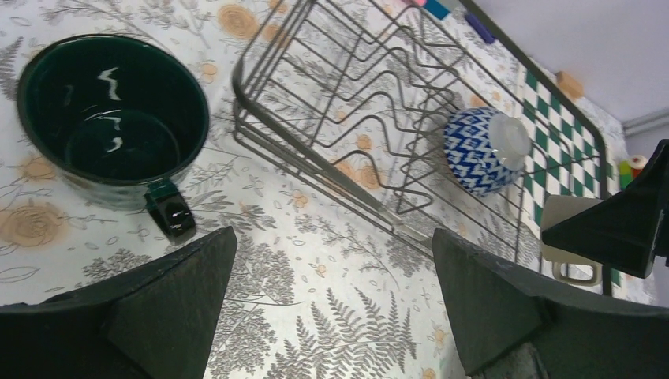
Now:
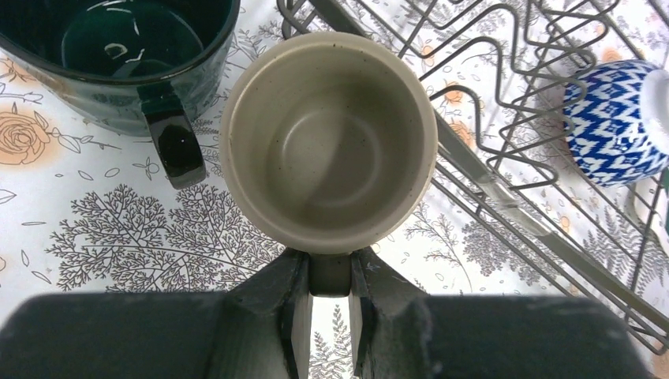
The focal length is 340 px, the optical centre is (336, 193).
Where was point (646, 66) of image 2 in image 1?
[490, 112]
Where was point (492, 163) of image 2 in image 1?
[398, 193]
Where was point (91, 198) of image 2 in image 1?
[98, 263]
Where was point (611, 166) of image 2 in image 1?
[481, 182]
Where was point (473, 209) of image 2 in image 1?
[389, 228]
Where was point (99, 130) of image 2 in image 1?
[99, 209]
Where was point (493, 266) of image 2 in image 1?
[413, 268]
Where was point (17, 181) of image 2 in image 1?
[38, 258]
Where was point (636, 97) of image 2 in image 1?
[486, 134]
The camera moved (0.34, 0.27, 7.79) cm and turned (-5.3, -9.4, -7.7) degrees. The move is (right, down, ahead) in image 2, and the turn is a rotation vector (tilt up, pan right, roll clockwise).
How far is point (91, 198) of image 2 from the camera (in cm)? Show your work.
In image 1: (98, 263)
Lens distortion: small
Corrected for the turn = (98, 263) rotated by (5.3, 9.4, 7.7) degrees = (171, 200)
Parallax in x = 171 - 91 = 80 px
Pixels from centre = 171 - 336 = -165 px
Depth = (focal length · move right - pixels from centre · move ahead) / parallax = (340 · 0.34 - (-165) · 7.79) / 80 = (115.6 - (-1285.35)) / 80 = 1400.95 / 80 = 17.5 cm
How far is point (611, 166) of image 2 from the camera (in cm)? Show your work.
In image 1: (481, 182)
Lens distortion: small
Corrected for the turn = (481, 182) rotated by (5.3, 9.4, 7.7) degrees = (556, 173)
Parallax in x = 556 - 611 = -55 px
Pixels from centre = 556 - 336 = 220 px
Depth = (focal length · move right - pixels from centre · move ahead) / parallax = (340 · 0.34 - 220 · 7.79) / (-55) = (115.6 - 1713.8) / (-55) = -1598.2 / (-55) = 29.1 cm
